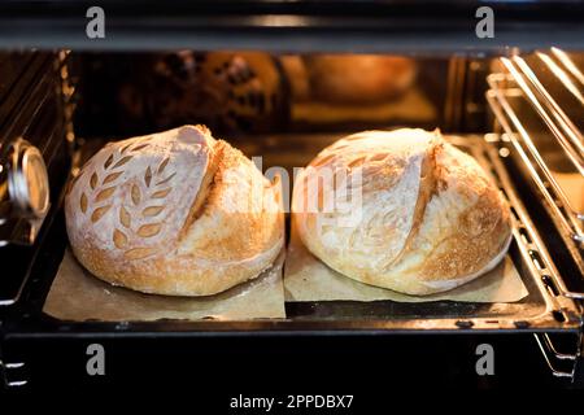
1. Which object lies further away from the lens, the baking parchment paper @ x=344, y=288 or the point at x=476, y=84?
The point at x=476, y=84 is the farther one.
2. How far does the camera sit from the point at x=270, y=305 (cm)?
Estimated at 102.4 centimeters.
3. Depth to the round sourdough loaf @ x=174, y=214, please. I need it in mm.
It's about 1006 millimeters away.
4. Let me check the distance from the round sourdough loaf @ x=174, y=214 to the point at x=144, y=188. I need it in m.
Around 0.037 meters, point to point.
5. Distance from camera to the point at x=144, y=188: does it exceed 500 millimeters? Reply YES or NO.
YES.
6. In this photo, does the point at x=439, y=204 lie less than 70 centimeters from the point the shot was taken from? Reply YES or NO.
NO.
